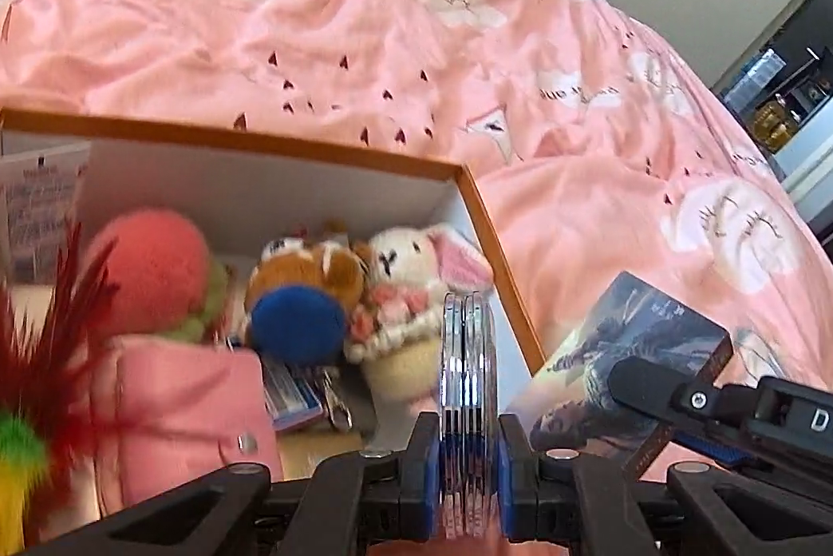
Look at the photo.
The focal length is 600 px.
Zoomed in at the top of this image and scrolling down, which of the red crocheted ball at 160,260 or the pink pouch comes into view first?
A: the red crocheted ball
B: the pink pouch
A
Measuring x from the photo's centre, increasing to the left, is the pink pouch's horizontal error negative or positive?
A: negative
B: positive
B
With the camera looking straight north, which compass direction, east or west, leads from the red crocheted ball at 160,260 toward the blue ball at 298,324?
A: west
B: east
B
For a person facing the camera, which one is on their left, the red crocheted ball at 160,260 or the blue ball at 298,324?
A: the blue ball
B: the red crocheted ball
A
